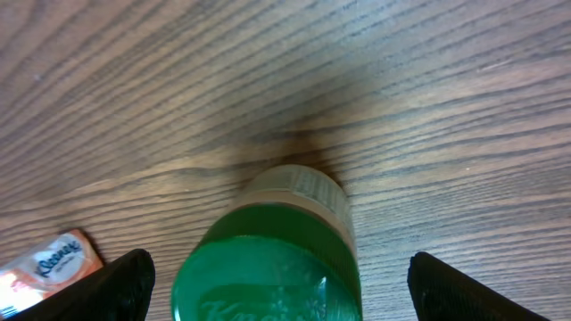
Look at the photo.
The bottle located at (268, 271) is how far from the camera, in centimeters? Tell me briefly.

Estimated at 8.6 centimetres.

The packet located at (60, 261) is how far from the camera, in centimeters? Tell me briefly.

Estimated at 18.0 centimetres.

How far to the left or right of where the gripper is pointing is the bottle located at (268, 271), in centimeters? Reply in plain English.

Roughly 0.4 centimetres to the left for the bottle located at (268, 271).

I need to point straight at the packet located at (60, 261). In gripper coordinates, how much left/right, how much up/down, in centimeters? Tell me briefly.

You'd move 14.0 centimetres to the left and 6.2 centimetres down.

